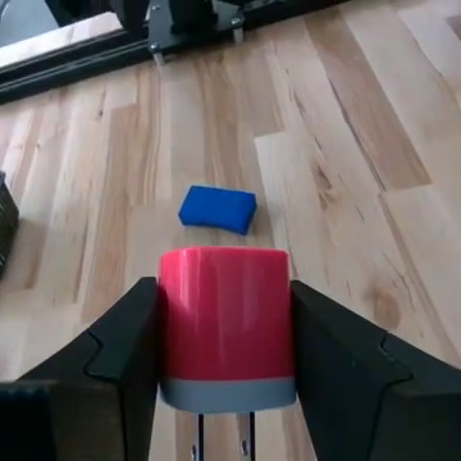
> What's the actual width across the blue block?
3.4 centimetres
